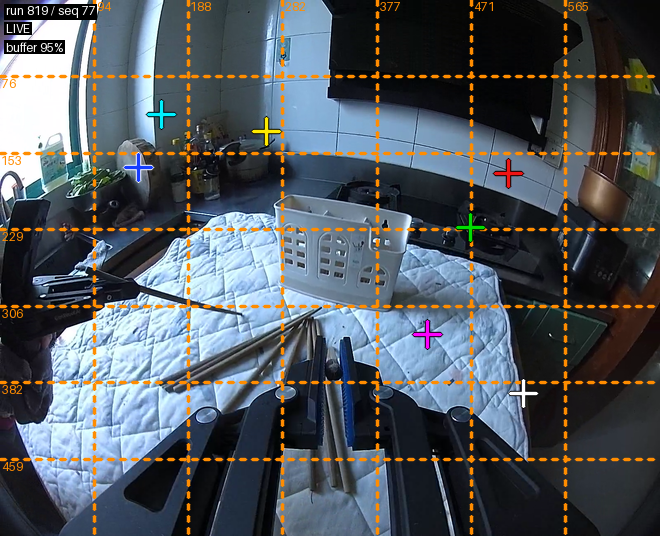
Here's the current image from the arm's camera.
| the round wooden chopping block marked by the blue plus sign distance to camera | 656 millimetres |
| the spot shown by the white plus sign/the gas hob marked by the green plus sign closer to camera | the spot shown by the white plus sign |
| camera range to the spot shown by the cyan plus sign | 720 millimetres |
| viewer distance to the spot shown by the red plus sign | 795 millimetres |
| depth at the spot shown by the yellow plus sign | 1046 millimetres |
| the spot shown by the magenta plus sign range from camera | 356 millimetres |
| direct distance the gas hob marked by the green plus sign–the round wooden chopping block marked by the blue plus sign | 1161 millimetres |
